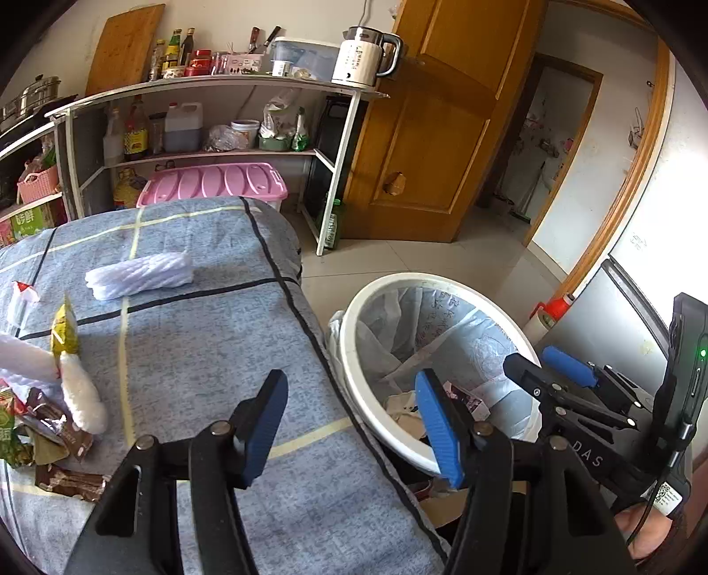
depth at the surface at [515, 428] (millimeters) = 229
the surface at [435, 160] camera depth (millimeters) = 1132
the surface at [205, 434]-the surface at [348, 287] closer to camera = surface at [205, 434]
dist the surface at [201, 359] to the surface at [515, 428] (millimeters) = 305
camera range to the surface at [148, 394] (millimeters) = 147
